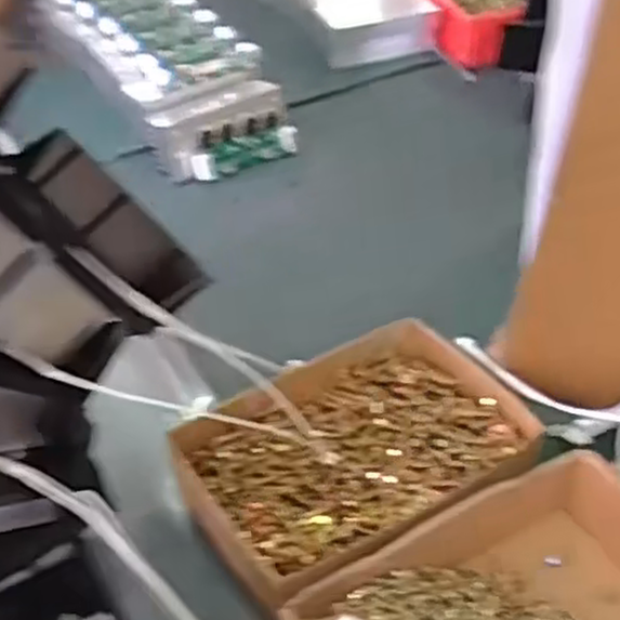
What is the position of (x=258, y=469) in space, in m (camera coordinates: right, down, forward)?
(-0.034, 0.106, 0.511)

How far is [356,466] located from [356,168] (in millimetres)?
421

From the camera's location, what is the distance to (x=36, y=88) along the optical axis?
0.968 m

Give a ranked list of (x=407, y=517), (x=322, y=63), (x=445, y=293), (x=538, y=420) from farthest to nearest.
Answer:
(x=322, y=63)
(x=445, y=293)
(x=538, y=420)
(x=407, y=517)

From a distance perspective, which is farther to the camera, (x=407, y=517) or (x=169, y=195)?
(x=169, y=195)

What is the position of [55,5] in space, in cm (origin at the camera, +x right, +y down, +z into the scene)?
(-29.9, -34.4, 101.2)

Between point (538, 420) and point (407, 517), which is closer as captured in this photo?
point (407, 517)

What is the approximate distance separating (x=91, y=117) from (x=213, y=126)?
19.4 centimetres

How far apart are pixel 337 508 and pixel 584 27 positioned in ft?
0.930

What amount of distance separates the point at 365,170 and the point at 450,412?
1.248 ft

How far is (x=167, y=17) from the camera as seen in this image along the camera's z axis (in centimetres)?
98.7

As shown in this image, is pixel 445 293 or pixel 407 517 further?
pixel 445 293

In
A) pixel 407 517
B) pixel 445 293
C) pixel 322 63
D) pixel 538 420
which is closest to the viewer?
pixel 407 517

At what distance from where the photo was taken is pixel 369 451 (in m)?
0.520

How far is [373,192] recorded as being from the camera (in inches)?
33.42

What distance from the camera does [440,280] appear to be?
81.0cm

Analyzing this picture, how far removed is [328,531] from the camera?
45.5cm

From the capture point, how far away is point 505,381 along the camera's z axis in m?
0.530

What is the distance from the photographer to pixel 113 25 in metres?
0.955

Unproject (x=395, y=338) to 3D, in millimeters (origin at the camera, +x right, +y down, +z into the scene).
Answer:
(61, 24, 577)

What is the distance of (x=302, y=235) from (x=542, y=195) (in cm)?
39.6

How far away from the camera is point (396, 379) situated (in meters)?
0.570

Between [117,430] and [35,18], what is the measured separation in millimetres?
658
